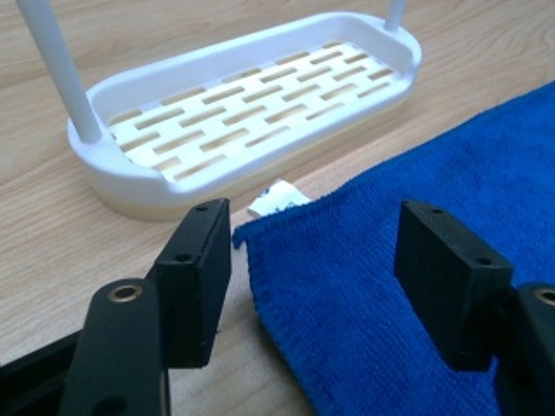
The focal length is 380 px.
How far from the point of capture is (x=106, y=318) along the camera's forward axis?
59mm

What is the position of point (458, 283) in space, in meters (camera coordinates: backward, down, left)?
(-0.071, 0.014, -0.034)

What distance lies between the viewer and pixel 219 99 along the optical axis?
0.567ft

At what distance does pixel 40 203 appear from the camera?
145 mm

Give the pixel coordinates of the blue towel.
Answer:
(463, 215)

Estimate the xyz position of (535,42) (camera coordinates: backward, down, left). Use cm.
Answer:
(-25.4, -11.3, -17.5)

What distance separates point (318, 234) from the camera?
0.13 metres

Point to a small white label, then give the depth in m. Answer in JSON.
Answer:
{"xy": [274, 198], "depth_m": 0.152}

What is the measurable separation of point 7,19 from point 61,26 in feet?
0.11

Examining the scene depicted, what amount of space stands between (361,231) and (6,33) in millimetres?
232

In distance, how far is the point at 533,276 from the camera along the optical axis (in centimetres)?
13.7

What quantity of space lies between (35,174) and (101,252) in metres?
0.05

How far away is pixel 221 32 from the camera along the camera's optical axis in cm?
23.5

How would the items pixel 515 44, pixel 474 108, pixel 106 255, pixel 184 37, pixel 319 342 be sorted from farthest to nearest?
pixel 515 44 → pixel 184 37 → pixel 474 108 → pixel 106 255 → pixel 319 342

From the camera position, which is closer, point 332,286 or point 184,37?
point 332,286

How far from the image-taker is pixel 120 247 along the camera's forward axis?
5.34 inches

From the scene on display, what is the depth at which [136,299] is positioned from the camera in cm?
6.3

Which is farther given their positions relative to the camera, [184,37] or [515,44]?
[515,44]
